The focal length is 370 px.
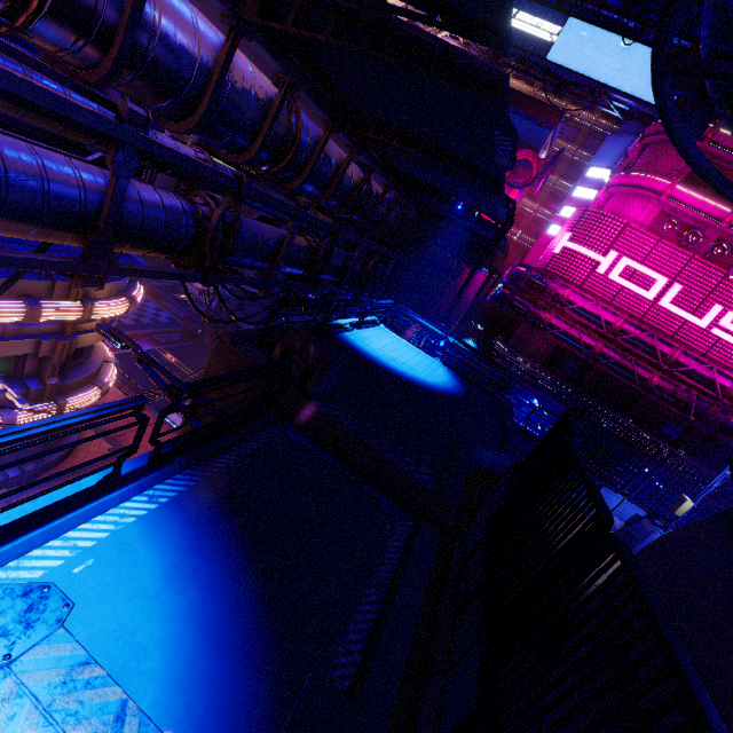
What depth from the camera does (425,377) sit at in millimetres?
12938

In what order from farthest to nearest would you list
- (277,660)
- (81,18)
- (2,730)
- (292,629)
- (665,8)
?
(665,8)
(81,18)
(292,629)
(277,660)
(2,730)

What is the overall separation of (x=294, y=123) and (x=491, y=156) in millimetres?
4448

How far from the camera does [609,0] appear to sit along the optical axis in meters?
35.2

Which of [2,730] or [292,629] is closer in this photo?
[2,730]

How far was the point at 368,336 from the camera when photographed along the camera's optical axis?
13.9 meters

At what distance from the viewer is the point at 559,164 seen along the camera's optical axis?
58219 millimetres

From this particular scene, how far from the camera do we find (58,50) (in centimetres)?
473

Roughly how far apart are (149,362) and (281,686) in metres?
5.41

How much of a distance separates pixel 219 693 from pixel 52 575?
187 cm

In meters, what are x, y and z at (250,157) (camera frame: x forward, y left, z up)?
(7.69, 2.44, 4.39)

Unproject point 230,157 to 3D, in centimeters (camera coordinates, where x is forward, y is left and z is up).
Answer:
(785, 291, 448)

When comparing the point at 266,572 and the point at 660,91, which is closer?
the point at 266,572

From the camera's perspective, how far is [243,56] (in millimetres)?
6832

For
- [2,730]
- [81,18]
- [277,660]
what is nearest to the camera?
[2,730]

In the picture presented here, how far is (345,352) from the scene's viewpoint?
10922mm

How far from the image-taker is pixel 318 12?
5113 millimetres

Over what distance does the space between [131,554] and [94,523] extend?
54cm

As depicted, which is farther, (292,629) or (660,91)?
(660,91)

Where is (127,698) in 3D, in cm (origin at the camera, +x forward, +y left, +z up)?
(293, 191, -265)

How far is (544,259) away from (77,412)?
40277 millimetres

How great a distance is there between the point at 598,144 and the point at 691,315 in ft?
131

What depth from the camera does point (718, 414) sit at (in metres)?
26.7
